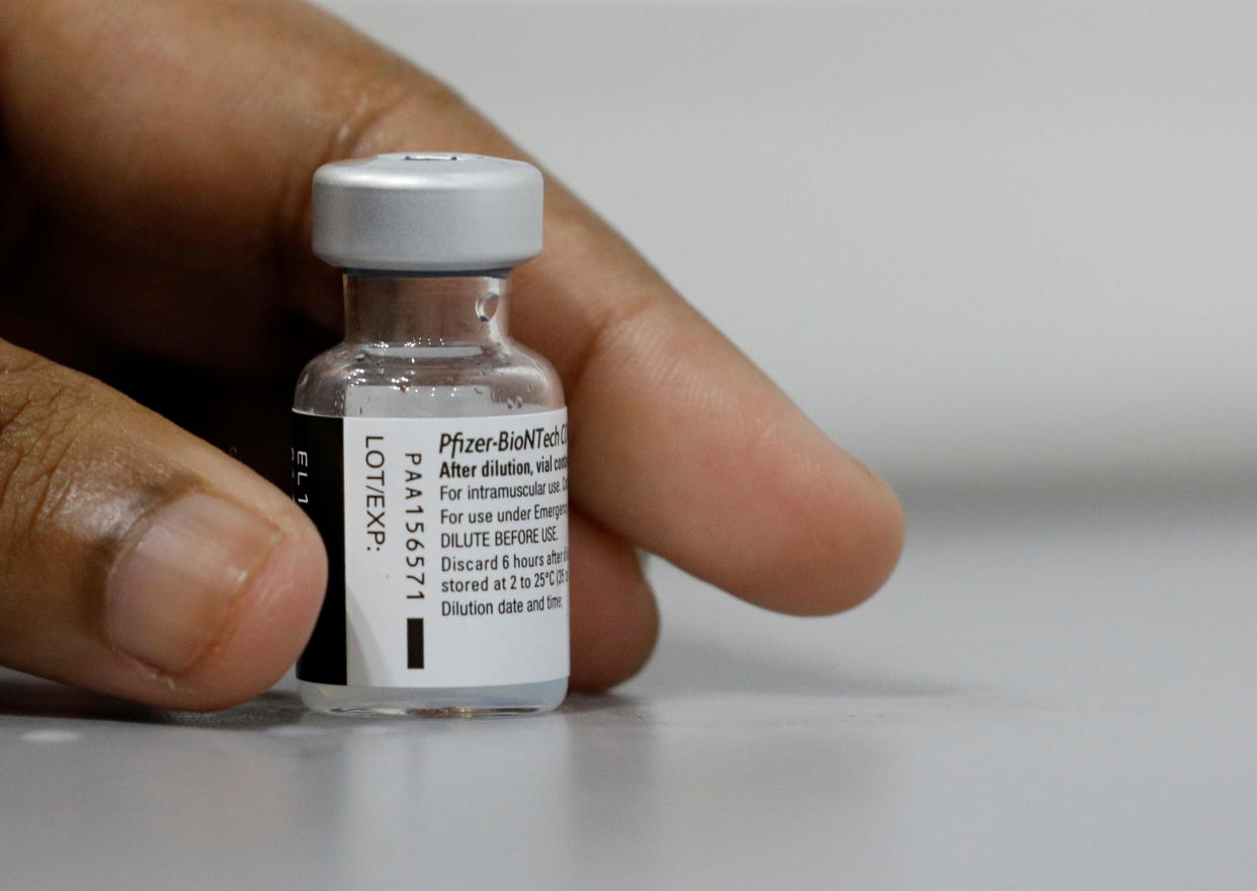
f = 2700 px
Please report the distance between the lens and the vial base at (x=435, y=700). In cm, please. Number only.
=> 16.6
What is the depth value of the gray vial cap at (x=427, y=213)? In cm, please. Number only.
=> 16.1
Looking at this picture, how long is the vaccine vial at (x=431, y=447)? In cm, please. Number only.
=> 3.4
